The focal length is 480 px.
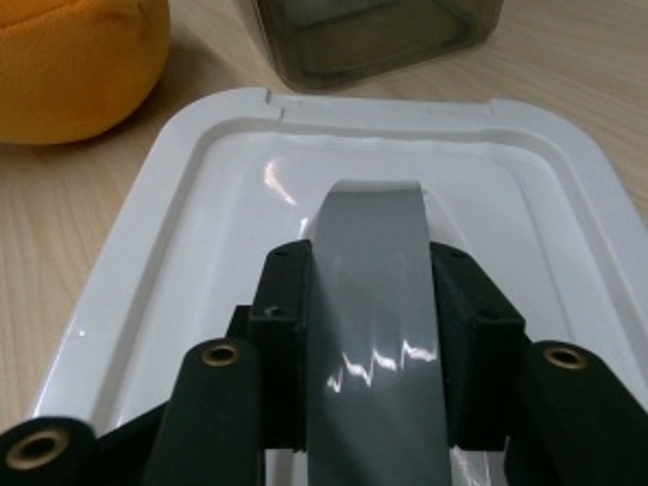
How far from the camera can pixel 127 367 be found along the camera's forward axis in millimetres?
130

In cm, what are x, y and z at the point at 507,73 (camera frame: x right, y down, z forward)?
(9.3, -8.6, 24.1)

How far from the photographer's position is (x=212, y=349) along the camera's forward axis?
6.8 centimetres

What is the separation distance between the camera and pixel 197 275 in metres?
0.146

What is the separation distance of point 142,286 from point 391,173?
9.6cm

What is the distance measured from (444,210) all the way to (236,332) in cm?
10.6

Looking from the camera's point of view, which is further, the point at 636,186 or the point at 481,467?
the point at 636,186

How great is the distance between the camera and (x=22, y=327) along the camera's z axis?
16.9cm

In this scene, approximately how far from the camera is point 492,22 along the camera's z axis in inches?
10.10

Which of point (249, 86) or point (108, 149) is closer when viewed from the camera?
point (108, 149)

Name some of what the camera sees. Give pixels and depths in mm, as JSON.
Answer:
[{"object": "orange plush", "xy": [9, 49], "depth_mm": 183}]

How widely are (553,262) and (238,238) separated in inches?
3.91

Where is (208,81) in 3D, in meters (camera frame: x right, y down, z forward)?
(-0.066, -0.093, 0.271)

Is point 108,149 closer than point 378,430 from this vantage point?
No

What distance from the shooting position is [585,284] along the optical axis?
0.450ft

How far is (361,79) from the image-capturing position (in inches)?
9.82

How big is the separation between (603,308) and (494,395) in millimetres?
80

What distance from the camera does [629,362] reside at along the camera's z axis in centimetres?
12.3
